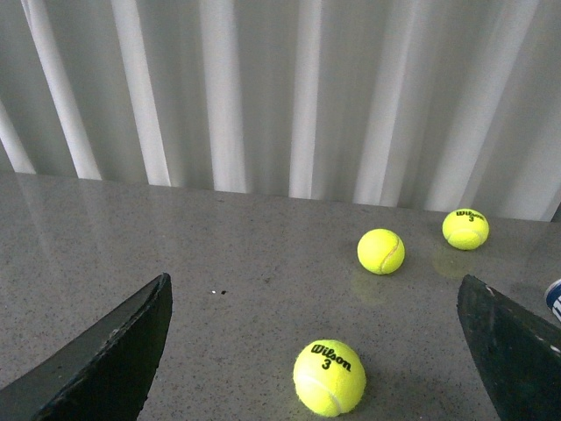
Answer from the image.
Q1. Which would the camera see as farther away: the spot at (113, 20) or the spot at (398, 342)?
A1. spot at (113, 20)

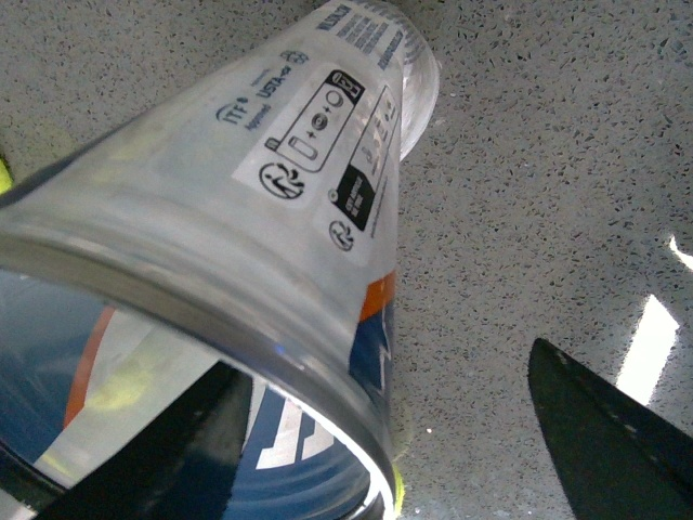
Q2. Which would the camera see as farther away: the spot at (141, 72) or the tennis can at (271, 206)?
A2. spot at (141, 72)

